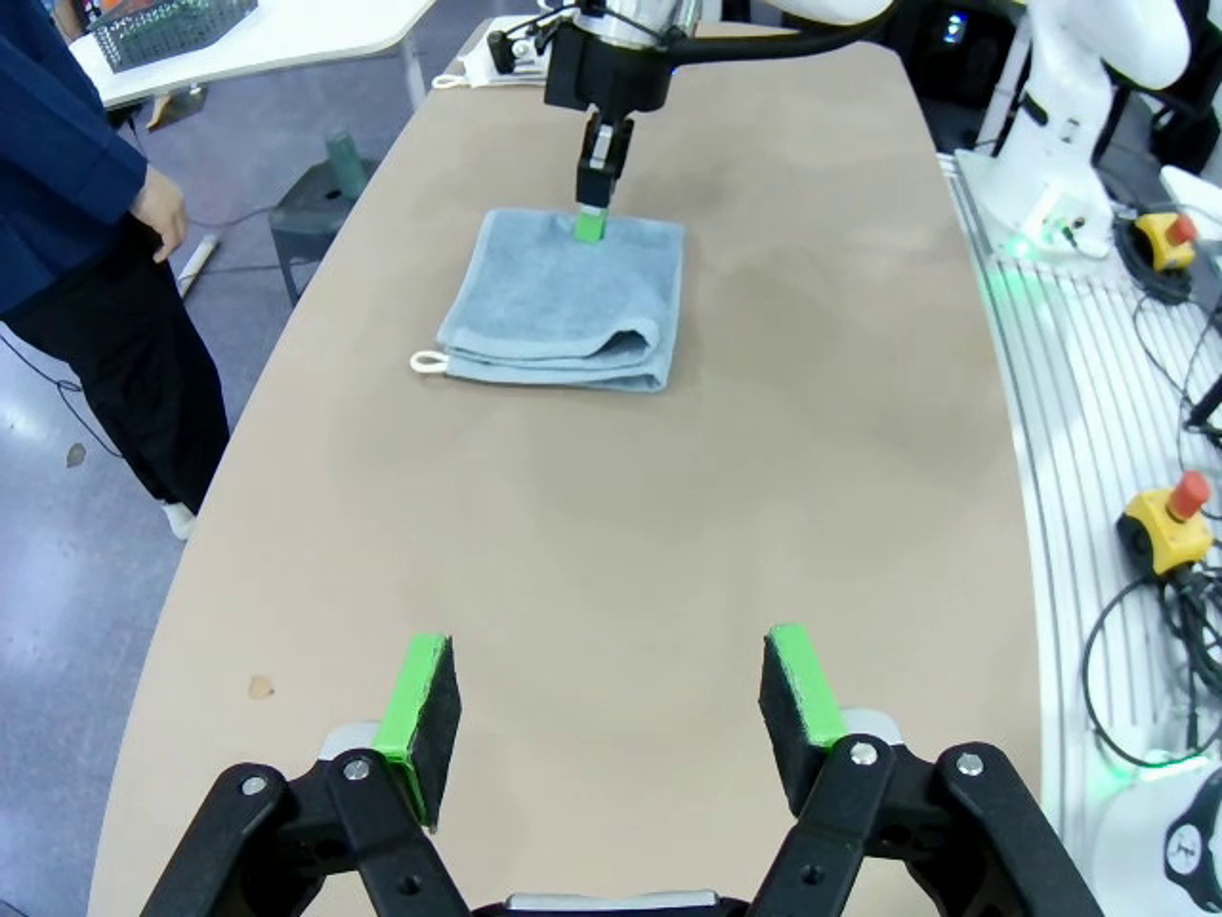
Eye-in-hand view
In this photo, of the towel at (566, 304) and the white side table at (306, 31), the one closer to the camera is the towel.
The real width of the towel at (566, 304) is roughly 7.1in.
